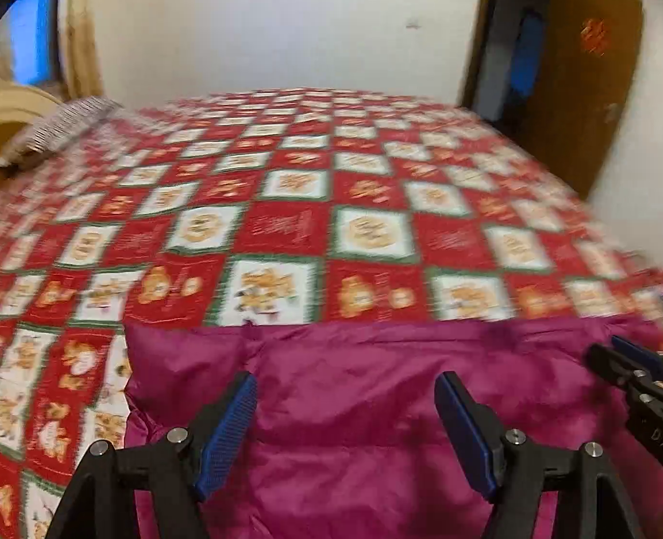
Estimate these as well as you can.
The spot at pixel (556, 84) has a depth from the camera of 1244mm.
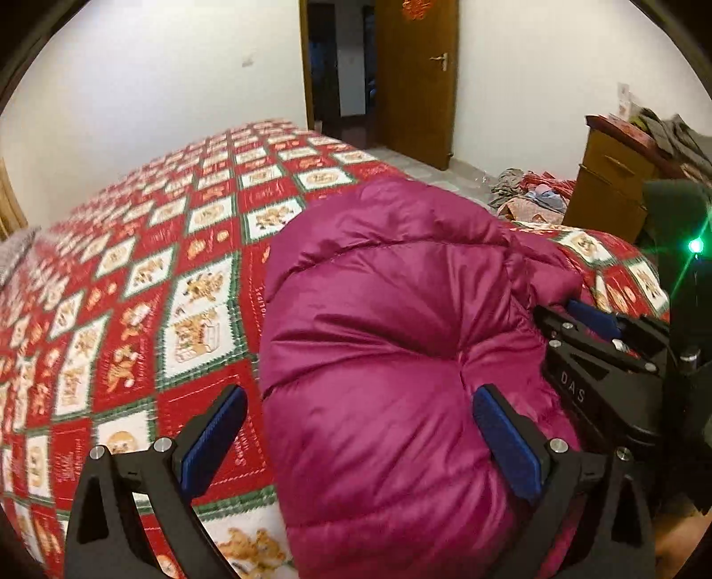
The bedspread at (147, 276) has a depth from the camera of 232mm.
